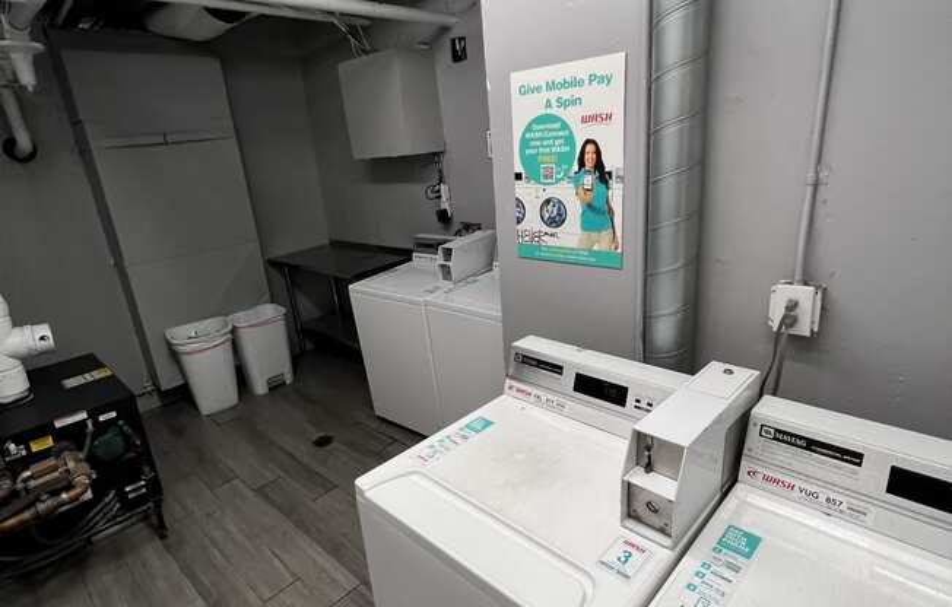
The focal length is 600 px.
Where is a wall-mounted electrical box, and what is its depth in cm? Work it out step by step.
Pixel: (392, 104)
Edge pixels: (377, 53), (406, 155)
Apparent size = √((406 − 377)² + (155 − 53)²) = 106 px
True size ≈ 61.3 cm
Distance = focal length × true size ÷ apparent size = 600 × 61.3 ÷ 106 = 347.0 cm
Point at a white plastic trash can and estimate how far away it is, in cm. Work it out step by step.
Pixel: (206, 362)
Edge pixels: (194, 323), (221, 409)
Apparent size = √((221 − 194)² + (409 − 323)²) = 90 px
True size ≈ 57.0 cm
Distance = focal length × true size ÷ apparent size = 600 × 57.0 ÷ 90 = 380.0 cm
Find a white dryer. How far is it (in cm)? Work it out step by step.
Pixel: (399, 342)
Edge pixels: (393, 269), (406, 426)
Apparent size = √((406 − 393)² + (426 − 269)²) = 158 px
True size ≈ 85.6 cm
Distance = focal length × true size ÷ apparent size = 600 × 85.6 ÷ 158 = 325.1 cm
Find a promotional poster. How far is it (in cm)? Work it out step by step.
Pixel: (570, 161)
Edge pixels: (570, 263), (571, 62)
Apparent size = √((571 − 570)² + (263 − 62)²) = 201 px
True size ≈ 67.8 cm
Distance = focal length × true size ÷ apparent size = 600 × 67.8 ÷ 201 = 202.4 cm
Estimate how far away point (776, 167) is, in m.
1.881
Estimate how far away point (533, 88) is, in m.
2.037
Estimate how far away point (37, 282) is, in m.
3.559
